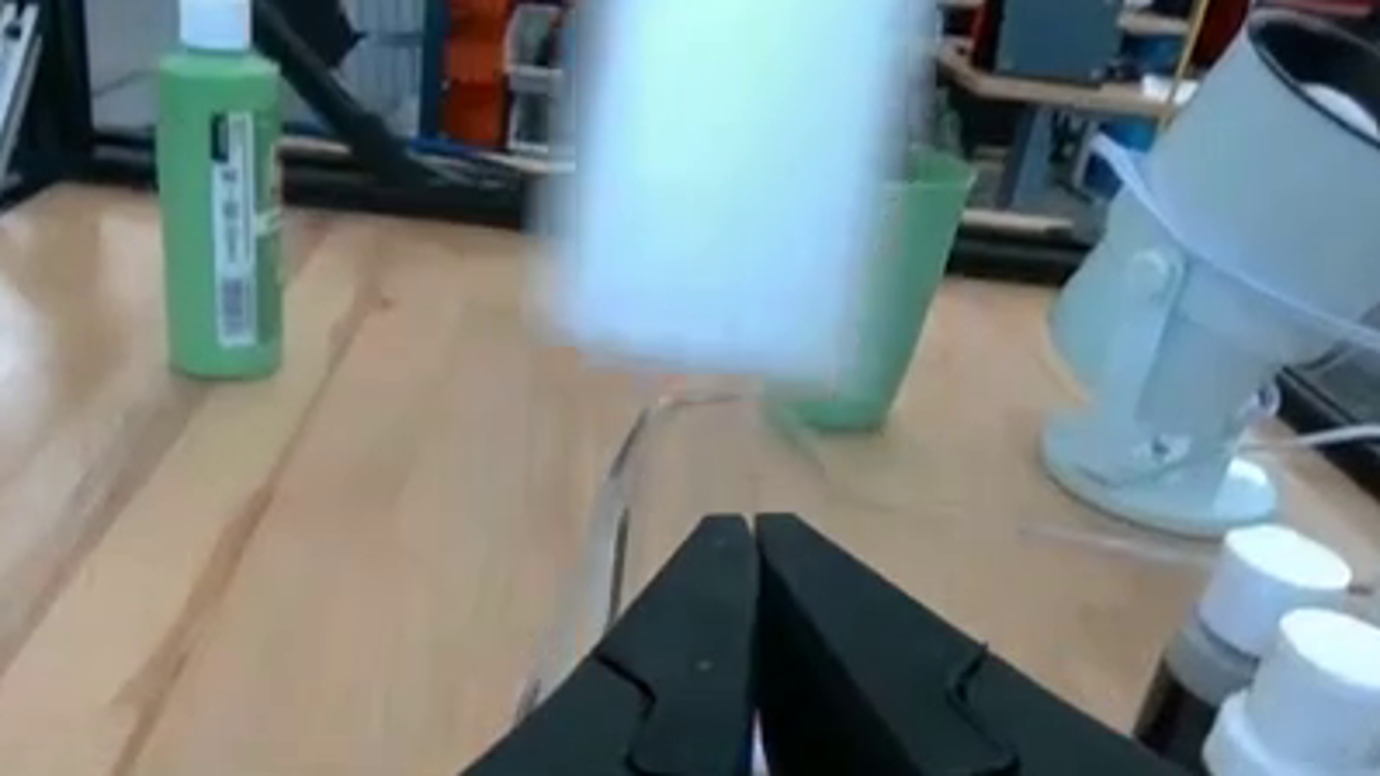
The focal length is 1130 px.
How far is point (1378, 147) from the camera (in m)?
0.38
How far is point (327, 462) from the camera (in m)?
0.45
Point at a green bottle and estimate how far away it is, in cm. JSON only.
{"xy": [209, 136], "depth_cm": 44.3}
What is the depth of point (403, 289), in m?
0.62
